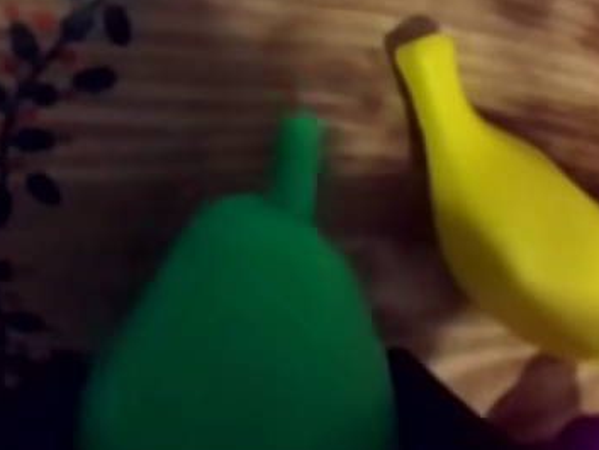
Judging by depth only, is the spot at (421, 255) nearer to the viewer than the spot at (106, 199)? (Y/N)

N

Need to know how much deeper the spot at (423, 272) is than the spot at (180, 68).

2.9 centimeters

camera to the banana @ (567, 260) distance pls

11.8 centimeters

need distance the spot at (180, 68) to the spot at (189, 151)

1.6 centimeters

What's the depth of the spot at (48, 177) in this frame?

11.7 centimeters

